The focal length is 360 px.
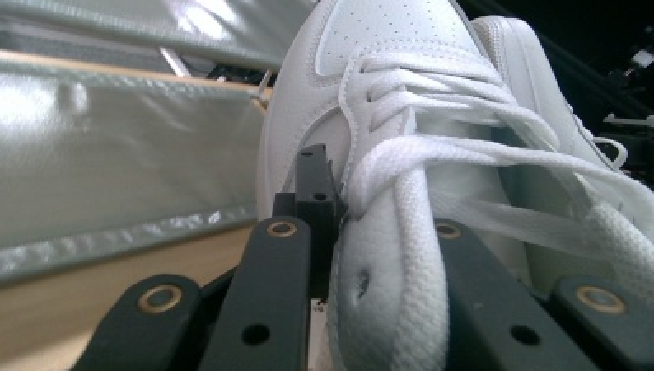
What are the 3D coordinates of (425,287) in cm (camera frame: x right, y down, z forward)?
(1.8, 1.8, 6.4)

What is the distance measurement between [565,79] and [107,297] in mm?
1265

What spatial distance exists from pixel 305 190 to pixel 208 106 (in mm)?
493

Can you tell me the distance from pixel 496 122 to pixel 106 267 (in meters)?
0.300

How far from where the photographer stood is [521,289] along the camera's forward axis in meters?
0.062

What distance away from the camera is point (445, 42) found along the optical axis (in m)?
0.145

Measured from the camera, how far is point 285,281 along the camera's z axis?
62 millimetres

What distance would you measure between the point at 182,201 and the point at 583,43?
1257 millimetres

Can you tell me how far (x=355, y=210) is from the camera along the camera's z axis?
3.34 inches

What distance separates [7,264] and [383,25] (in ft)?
0.956

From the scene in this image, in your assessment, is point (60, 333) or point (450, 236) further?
point (60, 333)

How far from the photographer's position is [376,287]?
0.228 feet

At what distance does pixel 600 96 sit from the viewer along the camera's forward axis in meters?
1.046

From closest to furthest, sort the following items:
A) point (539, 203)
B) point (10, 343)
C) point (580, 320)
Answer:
point (580, 320) → point (539, 203) → point (10, 343)

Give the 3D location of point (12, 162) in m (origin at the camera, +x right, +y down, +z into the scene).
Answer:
(-0.270, -0.020, 0.299)

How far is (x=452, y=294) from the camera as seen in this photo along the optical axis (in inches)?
2.45

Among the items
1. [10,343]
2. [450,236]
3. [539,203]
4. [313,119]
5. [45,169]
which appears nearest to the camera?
[450,236]

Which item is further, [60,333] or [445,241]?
[60,333]

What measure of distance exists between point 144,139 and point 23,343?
241 millimetres

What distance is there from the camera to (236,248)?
0.374 m

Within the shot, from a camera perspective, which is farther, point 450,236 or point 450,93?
point 450,93

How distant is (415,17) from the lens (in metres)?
0.151

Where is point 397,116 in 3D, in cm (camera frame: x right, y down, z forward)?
(2.0, -2.0, 10.3)
